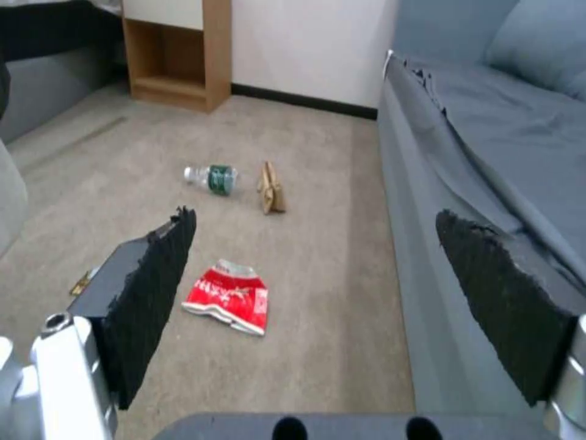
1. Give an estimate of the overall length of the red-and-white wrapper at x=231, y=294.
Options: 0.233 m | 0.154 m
0.154 m
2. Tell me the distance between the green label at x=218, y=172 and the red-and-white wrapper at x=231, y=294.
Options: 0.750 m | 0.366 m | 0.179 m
0.366 m
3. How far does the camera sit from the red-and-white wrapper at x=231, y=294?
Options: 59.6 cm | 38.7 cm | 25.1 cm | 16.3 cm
59.6 cm
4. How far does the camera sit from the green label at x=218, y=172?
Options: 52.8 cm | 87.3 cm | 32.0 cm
87.3 cm
